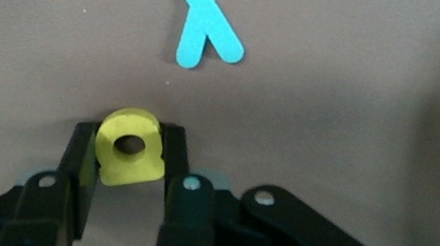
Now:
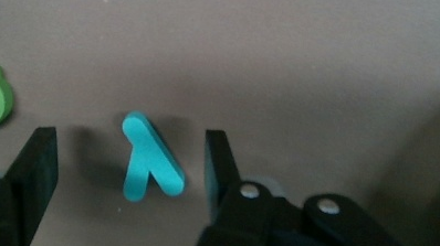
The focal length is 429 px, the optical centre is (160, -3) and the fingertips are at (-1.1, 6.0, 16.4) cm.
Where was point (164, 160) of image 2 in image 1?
[222, 21]
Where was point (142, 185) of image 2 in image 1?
[197, 52]
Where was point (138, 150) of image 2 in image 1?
[195, 11]
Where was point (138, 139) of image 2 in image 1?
out of view
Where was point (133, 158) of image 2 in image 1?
[189, 20]
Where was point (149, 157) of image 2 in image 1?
[207, 18]
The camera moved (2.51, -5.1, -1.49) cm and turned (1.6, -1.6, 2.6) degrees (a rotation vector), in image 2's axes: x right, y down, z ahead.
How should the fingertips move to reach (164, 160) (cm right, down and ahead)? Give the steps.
In image 1: (222, 21)
Lens distortion: small
Corrected for the turn = (222, 21) rotated by (-1.6, 1.6, -2.6) degrees = (236, 30)
Shift in y = 30 - 160 = -130 px
Pixels from centre = 30 - (-3) = 33 px
Depth = (focal length * move down - pixels from centre * move ahead) / shift = (429 * (-5.1) - 33 * (-1.49)) / (-130) = (-2187.9 - (-49.17)) / (-130) = -2138.73 / (-130) = 16.5 cm
Right of the camera = (x - centre x) * depth / focal length = (164 - 160) * 16.5 / 429 = 0.2 cm
Down from the camera = (y - centre y) * depth / focal length = (160 - (-3)) * 16.5 / 429 = 6.3 cm
Offset = (right, down, depth) - fingertips = (0.2, 6.3, 16.5) - (-1.1, 6.0, 16.4) = (1.3, 0.3, 0.1) cm
Between the fingers? yes
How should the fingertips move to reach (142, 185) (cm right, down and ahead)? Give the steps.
In image 1: (197, 52)
Lens distortion: small
Corrected for the turn = (197, 52) rotated by (-1.6, 1.6, -2.6) degrees = (212, 62)
Shift in y = 62 - 185 = -123 px
Pixels from centre = 62 - (-3) = 65 px
Depth = (focal length * move down - pixels from centre * move ahead) / shift = (429 * (-5.1) - 65 * (-1.49)) / (-123) = (-2187.9 - (-96.85)) / (-123) = -2091.05 / (-123) = 17.0 cm
Right of the camera = (x - centre x) * depth / focal length = (142 - 160) * 17.0 / 429 = -0.7 cm
Down from the camera = (y - centre y) * depth / focal length = (185 - (-3)) * 17.0 / 429 = 7.4 cm
Offset = (right, down, depth) - fingertips = (-0.7, 7.4, 17.0) - (-1.1, 6.0, 16.4) = (0.4, 1.4, 0.6) cm
Between the fingers? maybe
